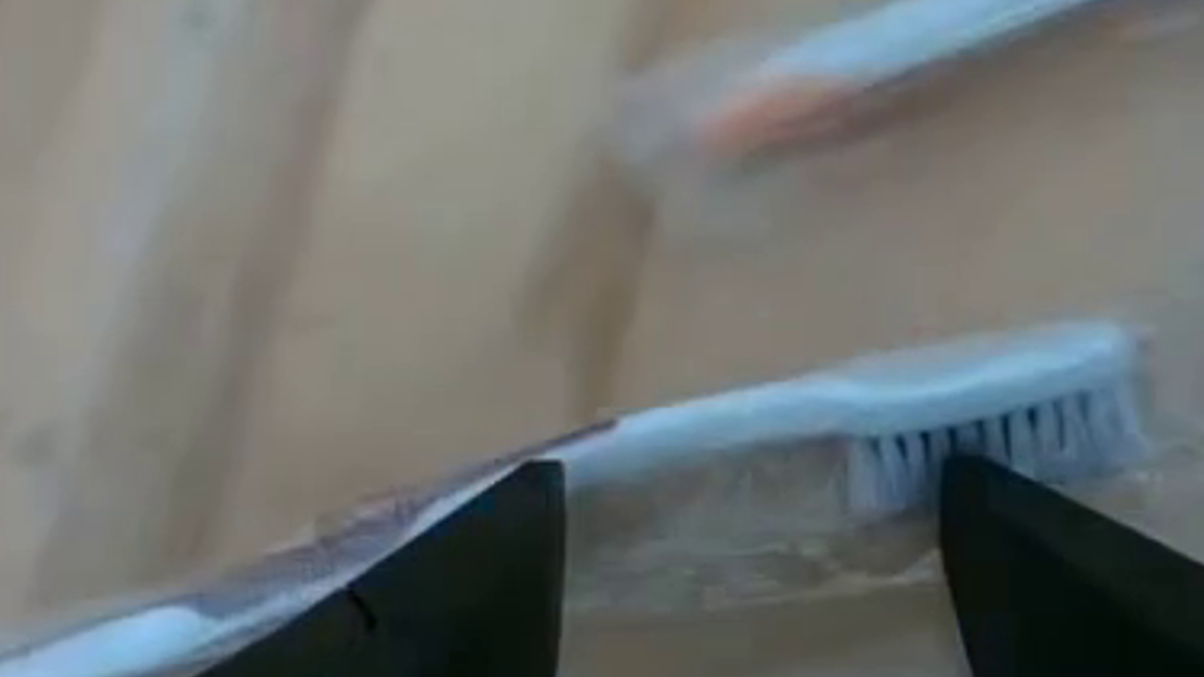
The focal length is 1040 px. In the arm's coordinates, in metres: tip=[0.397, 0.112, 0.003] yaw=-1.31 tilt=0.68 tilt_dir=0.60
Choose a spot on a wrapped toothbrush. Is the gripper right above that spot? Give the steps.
Wrapped toothbrush: at (910, 434)
Going straight down, the gripper lands at: (753, 499)
Offset right in the picture ≈ 0.017 m
Offset up in the picture ≈ 0.005 m
Picture right, in the arm's axes = (cos(yaw), sin(yaw)) = (cos(-1.31), sin(-1.31)) = (0.258, -0.966)
Picture up, in the arm's axes = (-sin(yaw), cos(yaw)) = (0.966, 0.258)
Move = offset right × picture right + offset up × picture up = 0.017 × (0.258, -0.966) + 0.005 × (0.966, 0.258) = (0.009, -0.015) m
Target = tip + move = (0.397, 0.112) + (0.009, -0.015) = (0.406, 0.097) m
Length of the move = √(0.009² + (-0.015)²) = 0.017 m
Lined up (within 0.02 m)? 0.017 < 0.02, so yes
